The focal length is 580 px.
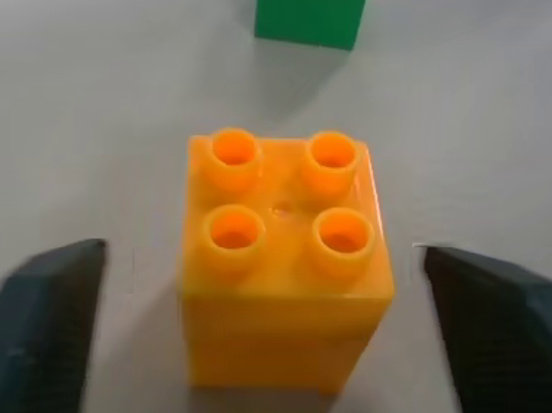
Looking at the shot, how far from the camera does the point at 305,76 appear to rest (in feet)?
0.544

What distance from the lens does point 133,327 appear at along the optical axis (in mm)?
112

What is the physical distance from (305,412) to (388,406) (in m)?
0.015

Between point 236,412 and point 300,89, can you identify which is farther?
point 300,89

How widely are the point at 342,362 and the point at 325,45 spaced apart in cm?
10.5

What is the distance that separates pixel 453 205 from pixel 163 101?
0.080 meters

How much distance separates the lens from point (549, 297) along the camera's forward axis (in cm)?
7.8

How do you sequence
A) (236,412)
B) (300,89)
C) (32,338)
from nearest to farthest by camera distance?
(32,338)
(236,412)
(300,89)

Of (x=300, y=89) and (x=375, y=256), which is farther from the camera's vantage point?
(x=300, y=89)

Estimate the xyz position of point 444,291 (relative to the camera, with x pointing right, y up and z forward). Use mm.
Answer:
(29, -15, 100)

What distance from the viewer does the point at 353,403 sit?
0.106 m

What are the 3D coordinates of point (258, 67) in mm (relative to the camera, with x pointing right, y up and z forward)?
(-5, 40, 168)

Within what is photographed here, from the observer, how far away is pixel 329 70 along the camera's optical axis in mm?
168

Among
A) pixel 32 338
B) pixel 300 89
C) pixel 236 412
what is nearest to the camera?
pixel 32 338

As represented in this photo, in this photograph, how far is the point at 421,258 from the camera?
12.4cm

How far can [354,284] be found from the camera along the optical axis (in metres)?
0.084

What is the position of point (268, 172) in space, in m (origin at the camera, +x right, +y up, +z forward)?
(-0.001, 0.006, 0.098)

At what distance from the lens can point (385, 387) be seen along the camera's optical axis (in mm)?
108

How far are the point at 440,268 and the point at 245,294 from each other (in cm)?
3.8

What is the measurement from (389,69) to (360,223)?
9.4cm

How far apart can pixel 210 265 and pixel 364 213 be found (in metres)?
0.027

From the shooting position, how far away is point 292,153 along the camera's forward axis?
101mm
